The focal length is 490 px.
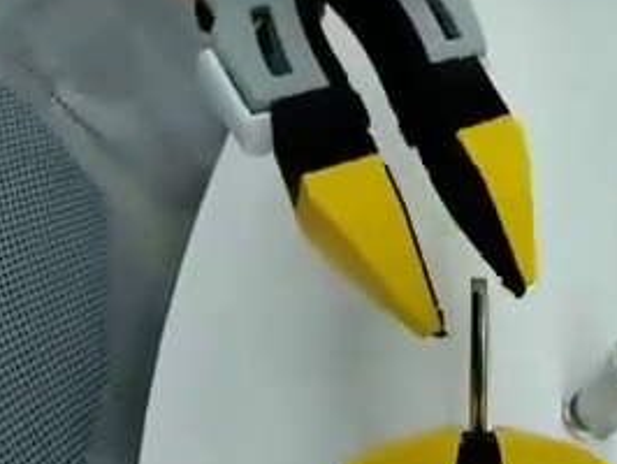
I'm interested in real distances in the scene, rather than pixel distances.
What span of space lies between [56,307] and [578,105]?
1.077 feet

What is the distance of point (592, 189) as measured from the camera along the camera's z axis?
0.221 metres

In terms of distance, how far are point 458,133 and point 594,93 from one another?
206 millimetres

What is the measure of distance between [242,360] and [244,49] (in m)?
0.142

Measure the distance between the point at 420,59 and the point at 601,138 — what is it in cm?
17.2

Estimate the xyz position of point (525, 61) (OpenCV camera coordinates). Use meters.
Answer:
(0.141, -0.116, 0.291)

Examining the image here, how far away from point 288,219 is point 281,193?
0.019m

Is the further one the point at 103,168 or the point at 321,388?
the point at 103,168

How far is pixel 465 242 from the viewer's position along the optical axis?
223mm

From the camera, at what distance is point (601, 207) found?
213mm

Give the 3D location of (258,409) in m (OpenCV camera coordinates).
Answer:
(-0.025, 0.075, 0.202)

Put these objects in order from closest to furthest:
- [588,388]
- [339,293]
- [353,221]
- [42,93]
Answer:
[353,221]
[588,388]
[339,293]
[42,93]

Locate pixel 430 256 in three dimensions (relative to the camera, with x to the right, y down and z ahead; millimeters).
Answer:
(57, 12, 224)

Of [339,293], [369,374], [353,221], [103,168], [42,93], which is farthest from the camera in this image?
[103,168]

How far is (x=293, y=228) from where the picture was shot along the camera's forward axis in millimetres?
254

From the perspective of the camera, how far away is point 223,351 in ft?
0.733

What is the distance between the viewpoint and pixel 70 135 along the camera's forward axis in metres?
0.275

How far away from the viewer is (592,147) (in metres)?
0.236

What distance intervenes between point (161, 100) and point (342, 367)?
9.02 inches

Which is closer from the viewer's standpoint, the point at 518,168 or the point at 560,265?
the point at 518,168

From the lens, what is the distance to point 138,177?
0.316 m

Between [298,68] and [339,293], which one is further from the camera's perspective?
[339,293]

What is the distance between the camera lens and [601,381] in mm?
128
